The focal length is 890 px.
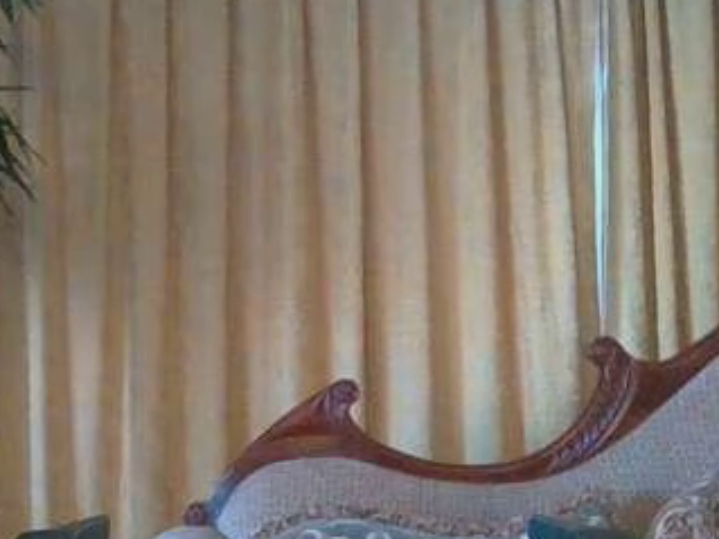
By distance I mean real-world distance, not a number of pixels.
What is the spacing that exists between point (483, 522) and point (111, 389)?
3.819ft

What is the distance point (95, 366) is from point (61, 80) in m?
0.807

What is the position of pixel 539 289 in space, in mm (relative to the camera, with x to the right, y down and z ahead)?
(477, 58, 2428)

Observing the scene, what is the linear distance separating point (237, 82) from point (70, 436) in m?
1.084

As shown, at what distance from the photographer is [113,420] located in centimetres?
238.6

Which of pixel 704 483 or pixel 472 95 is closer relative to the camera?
pixel 704 483

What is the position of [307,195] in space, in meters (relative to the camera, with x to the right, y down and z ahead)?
(-0.146, -0.201, 2.449)

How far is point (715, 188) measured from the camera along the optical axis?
2.519 metres

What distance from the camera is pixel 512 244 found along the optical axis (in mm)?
2456

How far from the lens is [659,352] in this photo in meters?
2.441

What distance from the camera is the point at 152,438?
7.829ft

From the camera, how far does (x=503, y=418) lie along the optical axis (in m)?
2.432

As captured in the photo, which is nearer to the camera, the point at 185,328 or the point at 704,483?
the point at 704,483

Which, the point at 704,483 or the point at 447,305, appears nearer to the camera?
the point at 704,483

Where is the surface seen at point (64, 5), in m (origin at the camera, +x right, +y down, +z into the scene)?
(-0.830, -0.740, 2.469)

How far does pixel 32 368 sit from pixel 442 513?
1.234m

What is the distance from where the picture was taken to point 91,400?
2.387 metres

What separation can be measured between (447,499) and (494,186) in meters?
0.974

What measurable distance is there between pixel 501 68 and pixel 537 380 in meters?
0.850

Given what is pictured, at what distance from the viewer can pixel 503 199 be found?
8.094 ft

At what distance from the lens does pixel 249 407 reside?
7.884 ft
